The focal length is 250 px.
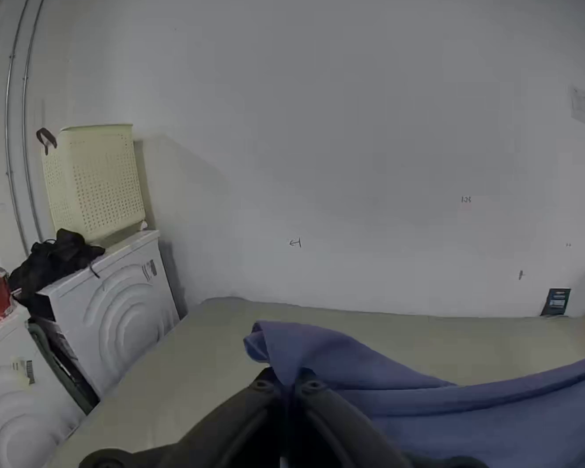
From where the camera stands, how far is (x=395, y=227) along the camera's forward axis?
859mm

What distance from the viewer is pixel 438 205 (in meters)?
0.80

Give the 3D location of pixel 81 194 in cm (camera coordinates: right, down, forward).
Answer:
(-75.0, -17.2, 68.8)

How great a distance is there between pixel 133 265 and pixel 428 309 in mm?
1195

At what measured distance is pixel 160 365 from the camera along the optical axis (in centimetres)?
65.8

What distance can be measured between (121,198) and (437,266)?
1.29m

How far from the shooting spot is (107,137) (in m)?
0.78

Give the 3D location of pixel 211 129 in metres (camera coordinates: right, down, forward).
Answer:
(-0.315, -0.422, 0.917)

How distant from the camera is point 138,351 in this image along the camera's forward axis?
2.644ft

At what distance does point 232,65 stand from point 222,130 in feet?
0.88

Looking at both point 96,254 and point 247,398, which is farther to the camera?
point 96,254

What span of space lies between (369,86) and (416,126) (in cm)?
20.4

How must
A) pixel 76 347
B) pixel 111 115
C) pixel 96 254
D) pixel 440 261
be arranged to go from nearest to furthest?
pixel 76 347
pixel 96 254
pixel 440 261
pixel 111 115

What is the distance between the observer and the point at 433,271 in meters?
0.86

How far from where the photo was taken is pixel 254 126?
2.876 feet

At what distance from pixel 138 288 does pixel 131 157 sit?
568 mm

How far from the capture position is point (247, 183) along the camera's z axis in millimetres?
950

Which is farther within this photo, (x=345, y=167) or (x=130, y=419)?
(x=345, y=167)

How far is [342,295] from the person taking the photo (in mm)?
983

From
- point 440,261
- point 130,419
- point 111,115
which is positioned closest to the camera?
point 130,419

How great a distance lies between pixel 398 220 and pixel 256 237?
0.55 m

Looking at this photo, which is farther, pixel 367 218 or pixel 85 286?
pixel 367 218

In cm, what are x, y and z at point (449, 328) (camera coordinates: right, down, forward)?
(59.4, 33.6, 77.5)
